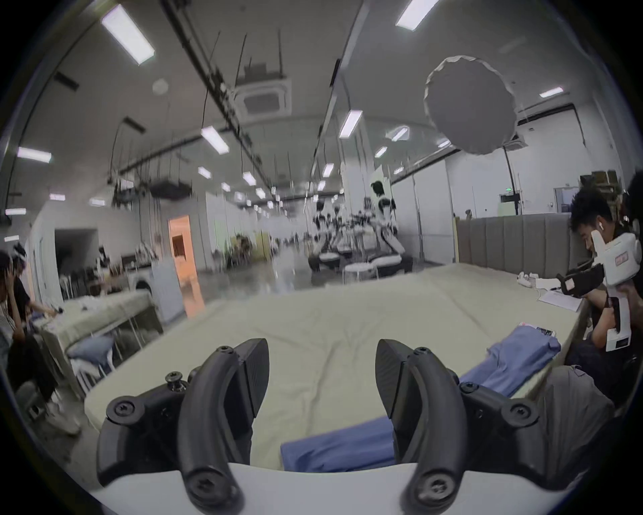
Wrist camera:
[request] Which is further off, the surface at (449, 242) or the surface at (473, 296)?
[reply] The surface at (449, 242).
[request] Estimate how far from the lens the surface at (451, 125) is. Roughly is fine.
[reply] 1083 mm.
[request] In this photo, does the surface at (272, 184) lie less than 10000 mm from the point the shot was taken from? True or false?
[reply] True.
[request] How far does the camera sit from the surface at (265, 320)? Roughly is fine.
[reply] 823 mm.
[request] Which has the lower depth value, the surface at (487, 274) or the surface at (366, 121)?
[reply] The surface at (487, 274).
[request] How far would I have to move to get from the surface at (473, 296) to the surface at (272, 184) in a straight line? Roughly is fine.
[reply] 8939 mm.
[request] Straight-line distance, the surface at (487, 274) to the surface at (265, 320)? Roughly is fine.
[reply] 1302 mm.
